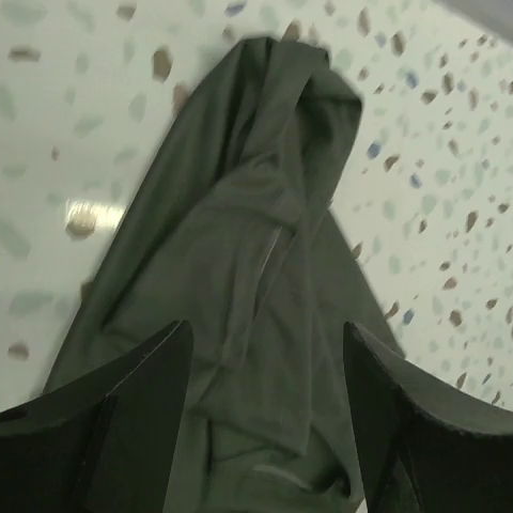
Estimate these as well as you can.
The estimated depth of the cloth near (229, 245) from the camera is 10.9 inches.
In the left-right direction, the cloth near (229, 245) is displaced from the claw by 1.2 inches to the left.
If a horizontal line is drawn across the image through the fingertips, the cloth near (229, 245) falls above it.
